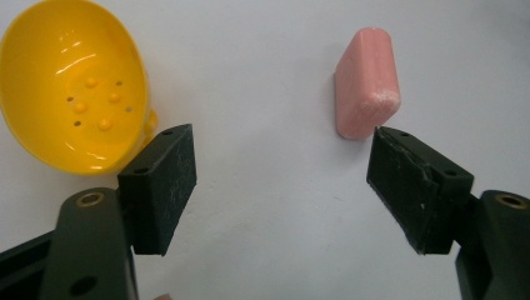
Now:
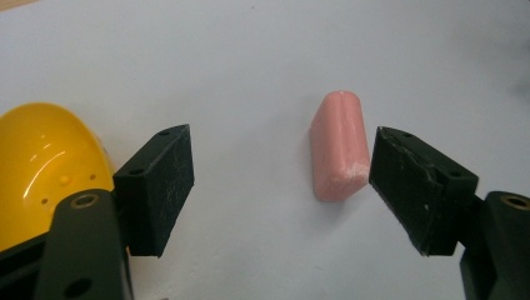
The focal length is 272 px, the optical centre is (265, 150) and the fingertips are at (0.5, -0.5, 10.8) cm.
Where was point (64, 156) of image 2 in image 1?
[93, 59]
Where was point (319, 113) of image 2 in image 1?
[347, 51]
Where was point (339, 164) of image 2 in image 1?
[369, 88]
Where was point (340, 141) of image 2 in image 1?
[371, 70]
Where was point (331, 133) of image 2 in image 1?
[362, 63]
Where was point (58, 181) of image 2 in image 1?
[84, 82]
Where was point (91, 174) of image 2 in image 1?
[118, 81]
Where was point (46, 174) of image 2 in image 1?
[73, 74]
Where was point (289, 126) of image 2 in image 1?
[313, 69]
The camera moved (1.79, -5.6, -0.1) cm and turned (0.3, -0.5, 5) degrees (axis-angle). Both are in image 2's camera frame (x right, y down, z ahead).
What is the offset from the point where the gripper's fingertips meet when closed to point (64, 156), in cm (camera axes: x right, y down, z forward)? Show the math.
In image 1: (93, 59)
Lens distortion: small
Corrected for the turn = (93, 59) rotated by (-0.3, 0.5, -5) degrees = (89, 76)
Disparity in y = 76 - 156 = -80 px
Pixels from centre = 76 - 150 = -74 px
Depth = (focal length · move down - pixels from centre · move ahead) / disparity = (272 · (-5.6) - (-74) · (-0.1)) / (-80) = (-1523.2 - 7.4) / (-80) = -1530.6 / (-80) = 19.1 cm
Right of the camera ≈ -14.3 cm
Down from the camera ≈ 0.5 cm
From the fingertips = (right, down, depth) - fingertips = (-14.3, 0.5, 19.1) - (0.5, -0.5, 10.8) = (-14.8, 1.0, 8.3) cm
If I closed now, would that point be between the fingertips? no
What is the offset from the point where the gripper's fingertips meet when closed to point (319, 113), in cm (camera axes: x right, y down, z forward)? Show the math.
In image 1: (347, 51)
Lens distortion: small
Corrected for the turn = (347, 51) rotated by (-0.3, 0.5, -5) degrees = (341, 45)
Disparity in y = 45 - 113 = -68 px
Pixels from centre = 45 - 150 = -105 px
Depth = (focal length · move down - pixels from centre · move ahead) / disparity = (272 · (-5.6) - (-105) · (-0.1)) / (-68) = (-1523.2 - 10.5) / (-68) = -1533.7 / (-68) = 22.6 cm
Right of the camera = (x - centre x) · depth / focal length = (319 - 265) · 22.6 / 272 = 4.5 cm
Down from the camera = (y - centre y) · depth / focal length = (113 - 150) · 22.6 / 272 = -3.1 cm
From the fingertips = (right, down, depth) - fingertips = (4.5, -3.1, 22.6) - (0.5, -0.5, 10.8) = (4.0, -2.6, 11.8) cm
If I closed now, would that point be between the fingertips? no
